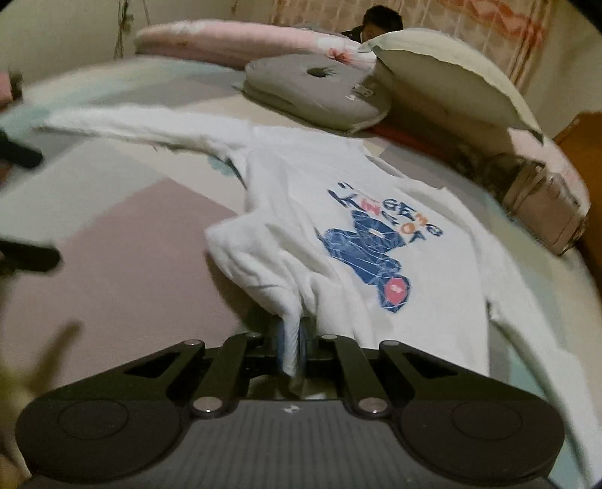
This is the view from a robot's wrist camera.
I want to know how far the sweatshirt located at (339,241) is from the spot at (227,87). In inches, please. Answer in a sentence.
Going straight from the sweatshirt located at (339,241) to the spot at (227,87) covers 22in.

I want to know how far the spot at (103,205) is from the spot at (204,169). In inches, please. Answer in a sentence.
Going straight from the spot at (103,205) to the spot at (204,169) covers 5in.

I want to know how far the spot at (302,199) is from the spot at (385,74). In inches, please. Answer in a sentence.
Going straight from the spot at (302,199) to the spot at (385,74) covers 22in.

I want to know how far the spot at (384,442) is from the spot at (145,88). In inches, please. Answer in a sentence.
Going straight from the spot at (384,442) to the spot at (145,88) covers 28in.

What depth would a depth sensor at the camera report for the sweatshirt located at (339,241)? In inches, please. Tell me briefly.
The depth at the sweatshirt located at (339,241) is 10in.

